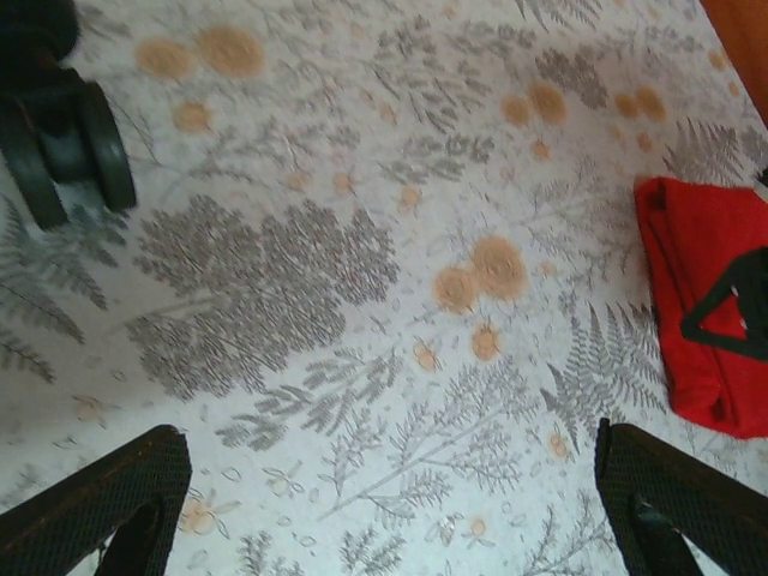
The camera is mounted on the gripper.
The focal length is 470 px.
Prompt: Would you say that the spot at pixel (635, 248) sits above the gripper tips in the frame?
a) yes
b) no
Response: a) yes

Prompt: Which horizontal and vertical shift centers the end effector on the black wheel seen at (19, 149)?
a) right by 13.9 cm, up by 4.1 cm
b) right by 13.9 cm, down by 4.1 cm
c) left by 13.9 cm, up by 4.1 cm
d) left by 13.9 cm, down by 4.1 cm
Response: c) left by 13.9 cm, up by 4.1 cm

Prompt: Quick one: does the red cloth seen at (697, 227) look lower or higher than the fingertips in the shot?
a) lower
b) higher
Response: b) higher

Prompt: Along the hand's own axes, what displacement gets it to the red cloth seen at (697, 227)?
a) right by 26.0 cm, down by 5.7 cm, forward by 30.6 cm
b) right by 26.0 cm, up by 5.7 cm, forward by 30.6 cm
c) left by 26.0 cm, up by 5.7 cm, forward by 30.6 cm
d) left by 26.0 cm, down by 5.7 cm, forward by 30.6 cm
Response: a) right by 26.0 cm, down by 5.7 cm, forward by 30.6 cm

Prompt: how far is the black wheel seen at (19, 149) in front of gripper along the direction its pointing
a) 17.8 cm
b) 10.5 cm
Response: b) 10.5 cm

